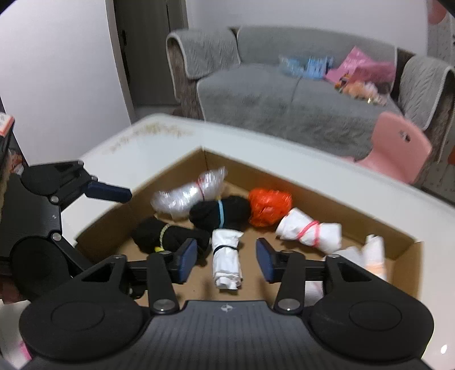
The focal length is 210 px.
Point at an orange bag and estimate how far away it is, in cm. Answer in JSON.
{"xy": [270, 207], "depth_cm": 22.7}
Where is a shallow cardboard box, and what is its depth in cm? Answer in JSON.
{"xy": [403, 245], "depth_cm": 17.0}
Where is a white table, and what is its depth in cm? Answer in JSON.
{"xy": [159, 147], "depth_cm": 41.9}
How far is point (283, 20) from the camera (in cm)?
110.6
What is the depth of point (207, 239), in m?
0.212
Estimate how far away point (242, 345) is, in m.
0.038
